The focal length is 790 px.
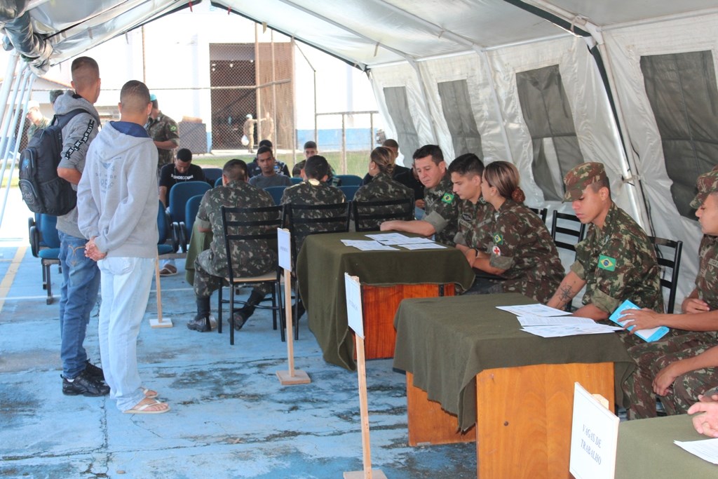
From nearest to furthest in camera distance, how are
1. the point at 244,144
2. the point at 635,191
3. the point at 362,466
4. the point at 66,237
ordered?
1. the point at 362,466
2. the point at 66,237
3. the point at 635,191
4. the point at 244,144

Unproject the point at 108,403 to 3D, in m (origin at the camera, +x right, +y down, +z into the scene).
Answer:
(-1.40, 0.91, 4.40)

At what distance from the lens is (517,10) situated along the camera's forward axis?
19.7ft

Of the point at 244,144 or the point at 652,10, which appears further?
the point at 244,144

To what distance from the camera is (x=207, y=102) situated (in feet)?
80.2

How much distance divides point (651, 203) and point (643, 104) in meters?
0.75

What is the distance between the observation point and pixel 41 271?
8.71 metres

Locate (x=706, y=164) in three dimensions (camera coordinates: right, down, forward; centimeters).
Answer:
(215, -46, 488)

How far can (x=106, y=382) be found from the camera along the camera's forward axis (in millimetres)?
4461

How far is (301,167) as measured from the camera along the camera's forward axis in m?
8.88

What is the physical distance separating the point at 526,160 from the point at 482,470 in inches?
196

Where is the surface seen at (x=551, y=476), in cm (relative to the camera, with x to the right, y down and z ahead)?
(73, 89, 297)

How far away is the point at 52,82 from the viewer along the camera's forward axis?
23188 millimetres

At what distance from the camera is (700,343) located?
346 cm

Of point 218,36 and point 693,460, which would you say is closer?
point 693,460

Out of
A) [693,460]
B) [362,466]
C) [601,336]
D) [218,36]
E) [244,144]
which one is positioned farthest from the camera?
[218,36]

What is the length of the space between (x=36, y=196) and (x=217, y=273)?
179 cm

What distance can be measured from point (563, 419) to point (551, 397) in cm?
12

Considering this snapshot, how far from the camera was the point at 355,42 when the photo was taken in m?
10.8

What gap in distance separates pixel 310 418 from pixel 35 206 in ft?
6.31

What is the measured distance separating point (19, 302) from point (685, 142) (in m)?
5.66

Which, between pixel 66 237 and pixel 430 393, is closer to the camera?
pixel 430 393

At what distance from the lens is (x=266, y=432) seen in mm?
3984
